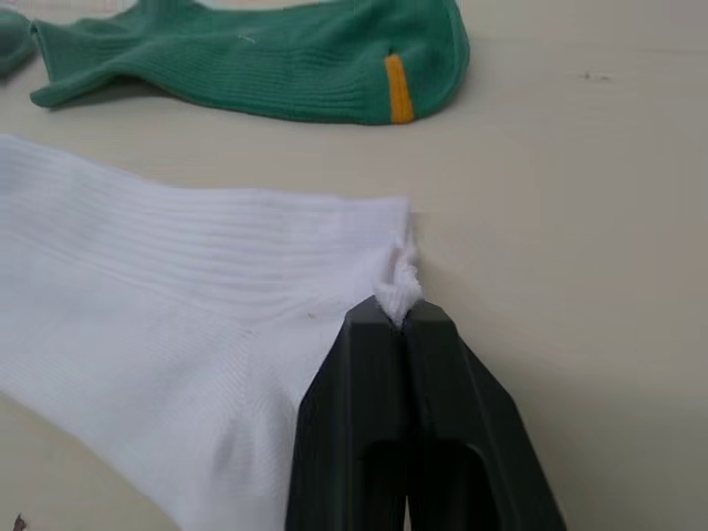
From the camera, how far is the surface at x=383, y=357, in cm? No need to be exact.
The surface at x=383, y=357 sits about 7cm away.
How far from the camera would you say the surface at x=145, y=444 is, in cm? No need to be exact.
The camera is 10cm from the surface at x=145, y=444.
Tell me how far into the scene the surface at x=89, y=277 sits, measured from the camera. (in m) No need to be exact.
0.14m from the camera.
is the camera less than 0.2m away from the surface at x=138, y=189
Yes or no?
yes
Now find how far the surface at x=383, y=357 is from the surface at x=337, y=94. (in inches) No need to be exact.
It's about 5in.
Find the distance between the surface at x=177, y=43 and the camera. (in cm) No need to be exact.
The surface at x=177, y=43 sits about 20cm away.
